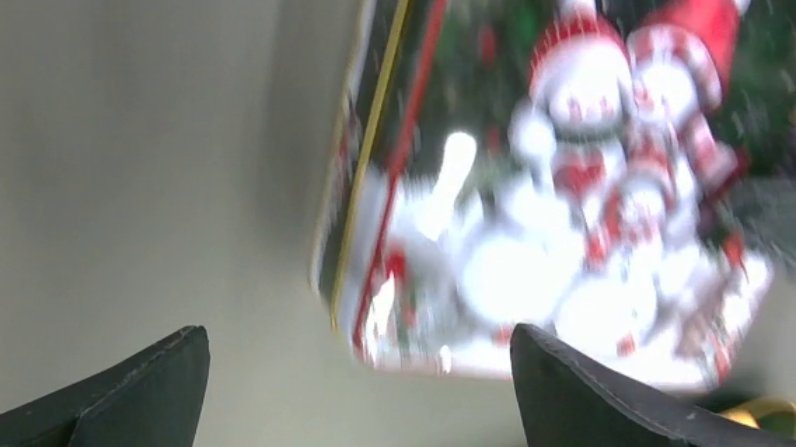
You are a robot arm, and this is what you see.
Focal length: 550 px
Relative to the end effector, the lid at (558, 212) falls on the right.
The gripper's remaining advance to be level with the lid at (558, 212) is 4.5 cm.
